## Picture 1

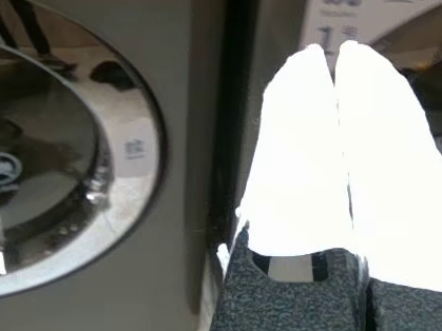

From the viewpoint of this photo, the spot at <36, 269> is 96.8 cm away.
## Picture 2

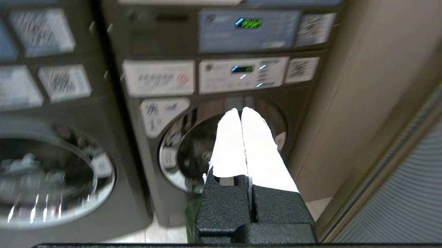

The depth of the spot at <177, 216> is 115.1 cm.
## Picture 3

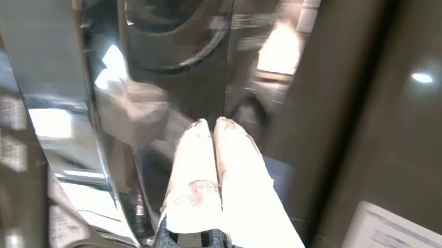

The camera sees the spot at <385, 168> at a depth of 50.9 cm.
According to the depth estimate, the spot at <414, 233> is 50.1 cm from the camera.
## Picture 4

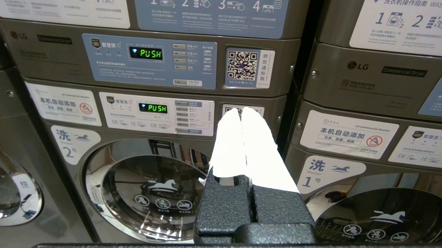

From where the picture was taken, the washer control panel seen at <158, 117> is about 55.8 cm away.
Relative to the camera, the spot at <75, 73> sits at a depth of 51.2 cm.
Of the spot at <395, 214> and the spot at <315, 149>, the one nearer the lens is the spot at <315, 149>.
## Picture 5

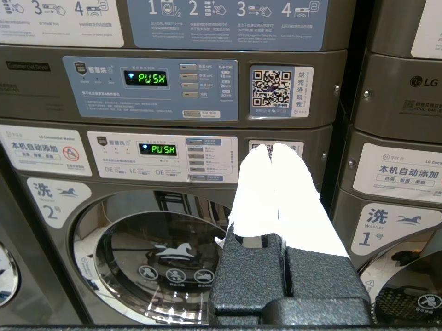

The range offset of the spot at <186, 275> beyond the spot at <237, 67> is 32.3 cm.
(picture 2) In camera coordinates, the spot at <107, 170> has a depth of 84.4 cm.
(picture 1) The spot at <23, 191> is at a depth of 86.8 cm.
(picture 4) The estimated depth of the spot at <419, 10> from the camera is 36.7 cm.
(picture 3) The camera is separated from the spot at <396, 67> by 49.4 cm.
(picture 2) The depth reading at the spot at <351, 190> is 68.7 cm.
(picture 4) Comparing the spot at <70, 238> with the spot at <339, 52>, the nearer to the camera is the spot at <339, 52>.
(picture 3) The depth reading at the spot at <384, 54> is 50.8 cm.
